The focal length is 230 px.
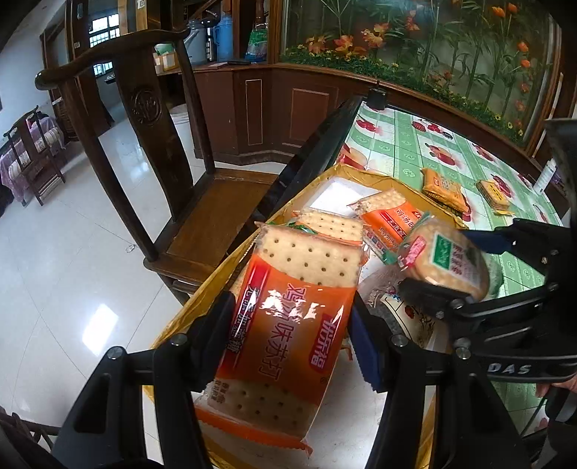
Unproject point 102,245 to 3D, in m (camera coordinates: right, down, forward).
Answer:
(-1.144, 0.064, 1.067)

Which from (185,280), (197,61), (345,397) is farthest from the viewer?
(197,61)

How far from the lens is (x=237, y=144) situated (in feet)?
4.68

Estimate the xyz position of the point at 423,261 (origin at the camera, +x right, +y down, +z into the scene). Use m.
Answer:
(0.085, 0.016, 0.126)

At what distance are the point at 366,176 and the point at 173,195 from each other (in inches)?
18.63

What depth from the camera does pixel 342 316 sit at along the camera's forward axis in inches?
3.89

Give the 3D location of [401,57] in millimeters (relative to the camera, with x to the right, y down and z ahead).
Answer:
(631, -996, 874)

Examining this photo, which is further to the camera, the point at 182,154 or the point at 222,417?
the point at 182,154

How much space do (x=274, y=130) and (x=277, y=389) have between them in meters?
1.56

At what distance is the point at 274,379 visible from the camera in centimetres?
8.7

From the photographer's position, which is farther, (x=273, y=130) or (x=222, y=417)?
(x=273, y=130)

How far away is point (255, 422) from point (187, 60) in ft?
2.30

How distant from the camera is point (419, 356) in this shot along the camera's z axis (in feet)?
0.20

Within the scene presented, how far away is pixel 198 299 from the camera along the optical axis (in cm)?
13.6

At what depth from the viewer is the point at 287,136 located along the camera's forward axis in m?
1.44

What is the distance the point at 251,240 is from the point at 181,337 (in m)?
0.10

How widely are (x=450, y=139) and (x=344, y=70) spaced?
84.8 centimetres

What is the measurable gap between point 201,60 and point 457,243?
1.64 metres

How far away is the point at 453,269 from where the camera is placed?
12.0cm

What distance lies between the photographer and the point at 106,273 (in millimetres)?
955

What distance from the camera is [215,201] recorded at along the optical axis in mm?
637

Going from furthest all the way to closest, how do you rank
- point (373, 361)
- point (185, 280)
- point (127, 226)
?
point (185, 280) → point (127, 226) → point (373, 361)

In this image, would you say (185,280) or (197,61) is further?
(197,61)
